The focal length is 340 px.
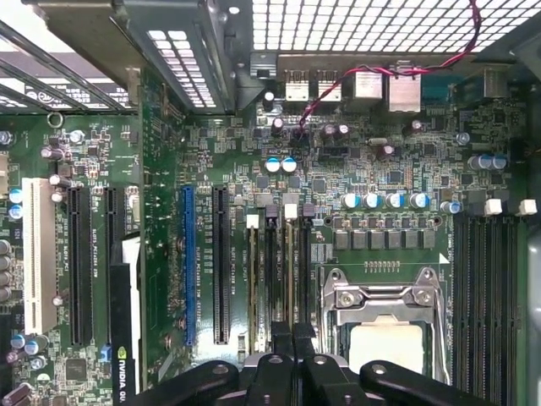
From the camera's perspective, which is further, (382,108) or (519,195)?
(519,195)

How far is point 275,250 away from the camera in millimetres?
197

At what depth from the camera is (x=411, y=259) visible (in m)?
0.20

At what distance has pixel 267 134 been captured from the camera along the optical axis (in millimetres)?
198

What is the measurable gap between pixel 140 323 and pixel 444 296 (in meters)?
0.17

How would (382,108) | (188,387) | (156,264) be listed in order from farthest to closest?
1. (382,108)
2. (156,264)
3. (188,387)

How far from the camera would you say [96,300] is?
19.6 centimetres

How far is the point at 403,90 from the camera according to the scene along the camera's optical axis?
0.558ft

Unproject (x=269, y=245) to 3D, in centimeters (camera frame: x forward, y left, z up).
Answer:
(19.6, 0.0, -2.2)

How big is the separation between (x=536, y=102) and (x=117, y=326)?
253mm

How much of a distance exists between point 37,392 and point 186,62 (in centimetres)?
20.7

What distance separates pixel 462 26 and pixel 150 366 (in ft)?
0.61

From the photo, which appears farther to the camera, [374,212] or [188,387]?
[374,212]

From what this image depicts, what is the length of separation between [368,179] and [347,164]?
0.02 m

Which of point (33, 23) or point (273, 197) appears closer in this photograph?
point (33, 23)

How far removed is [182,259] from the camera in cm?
17.9

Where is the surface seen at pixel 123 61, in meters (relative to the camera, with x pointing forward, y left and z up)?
(0.120, 0.053, 0.053)

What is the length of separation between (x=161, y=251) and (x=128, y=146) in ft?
0.27

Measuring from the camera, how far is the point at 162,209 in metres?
0.15

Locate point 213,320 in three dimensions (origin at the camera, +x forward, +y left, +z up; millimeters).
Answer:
(194, 32, -65)

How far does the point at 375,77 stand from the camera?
6.74 inches

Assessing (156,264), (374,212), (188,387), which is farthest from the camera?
(374,212)

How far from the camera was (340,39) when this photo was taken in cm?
14.8
